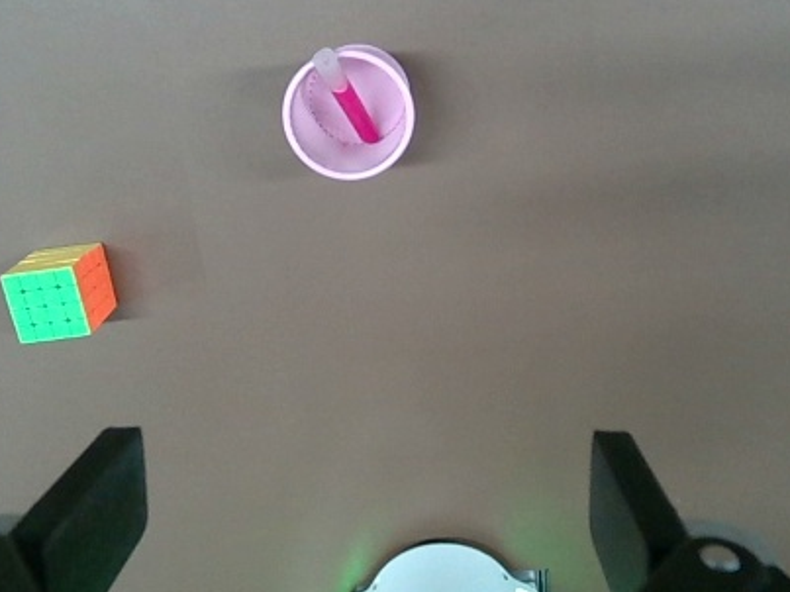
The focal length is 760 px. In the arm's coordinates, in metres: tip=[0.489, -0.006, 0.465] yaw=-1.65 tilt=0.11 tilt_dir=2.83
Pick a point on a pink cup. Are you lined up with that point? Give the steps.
Pink cup: at (320, 134)
Spot straight below the gripper: (416, 159)
Error right in the image: about -0.073 m
Error up in the image: about 0.025 m
Image right, in the arm's axes = (cos(yaw), sin(yaw)) = (cos(-1.65), sin(-1.65)) = (-0.079, -0.997)
Image up, in the arm's axes = (-sin(yaw), cos(yaw)) = (0.997, -0.079)
Move = error right * image right + error up * image up = -0.073 * (-0.079, -0.997) + 0.025 * (0.997, -0.079) = (0.031, 0.071) m
Target = tip + move = (0.489, -0.006) + (0.031, 0.071) = (0.520, 0.065) m
Distance to move = sqrt(0.031^2 + 0.071^2) = 0.077 m
Lined up (within 0.02 m)? 0.077 >= 0.02, so no
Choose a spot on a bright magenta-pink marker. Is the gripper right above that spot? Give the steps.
Bright magenta-pink marker: at (328, 67)
Spot straight below the gripper: (416, 159)
Error right in the image: about -0.053 m
Error up in the image: about 0.078 m
Image right, in the arm's axes = (cos(yaw), sin(yaw)) = (cos(-1.65), sin(-1.65)) = (-0.079, -0.997)
Image up, in the arm's axes = (-sin(yaw), cos(yaw)) = (0.997, -0.079)
Move = error right * image right + error up * image up = -0.053 * (-0.079, -0.997) + 0.078 * (0.997, -0.079) = (0.082, 0.047) m
Target = tip + move = (0.489, -0.006) + (0.082, 0.047) = (0.571, 0.041) m
Distance to move = sqrt(0.082^2 + 0.047^2) = 0.095 m
Lined up (within 0.02 m)? 0.095 >= 0.02, so no
